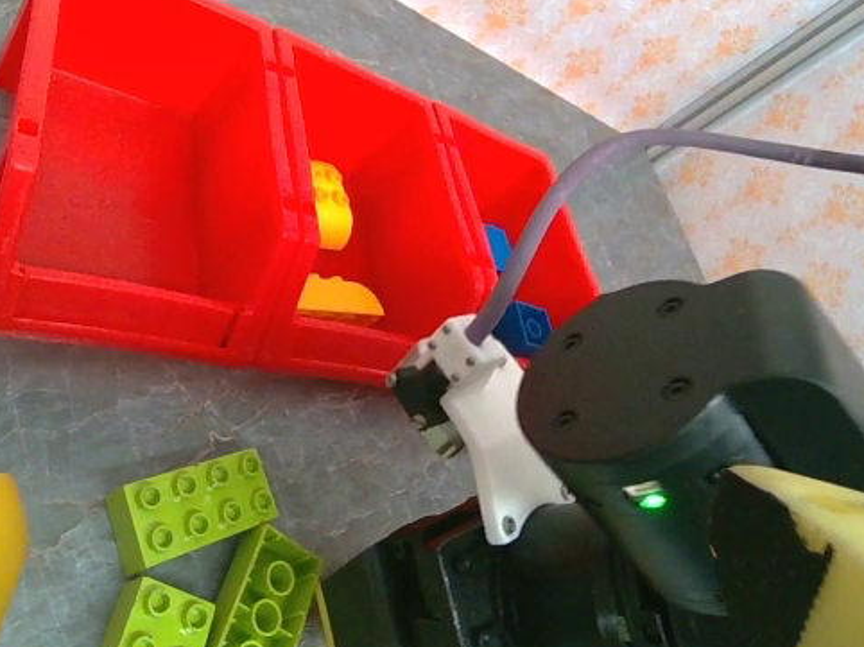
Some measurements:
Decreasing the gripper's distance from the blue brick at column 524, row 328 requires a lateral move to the right.
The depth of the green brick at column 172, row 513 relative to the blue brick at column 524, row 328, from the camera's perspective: closer.
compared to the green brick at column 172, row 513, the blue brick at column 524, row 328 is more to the right in this shot.
